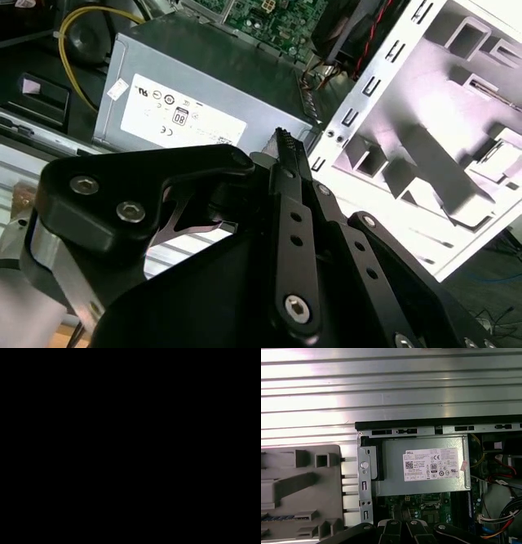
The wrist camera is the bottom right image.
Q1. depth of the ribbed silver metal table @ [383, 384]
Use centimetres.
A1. That's 38.9cm.

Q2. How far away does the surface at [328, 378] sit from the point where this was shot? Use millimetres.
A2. It's roughly 387mm from the lens.

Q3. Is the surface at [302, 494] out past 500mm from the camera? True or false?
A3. false

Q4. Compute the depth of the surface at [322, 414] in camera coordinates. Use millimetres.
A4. 385mm, roughly.

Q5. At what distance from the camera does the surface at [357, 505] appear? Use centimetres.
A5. Looks like 37.8cm.

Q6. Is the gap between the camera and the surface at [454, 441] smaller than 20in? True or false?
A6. true

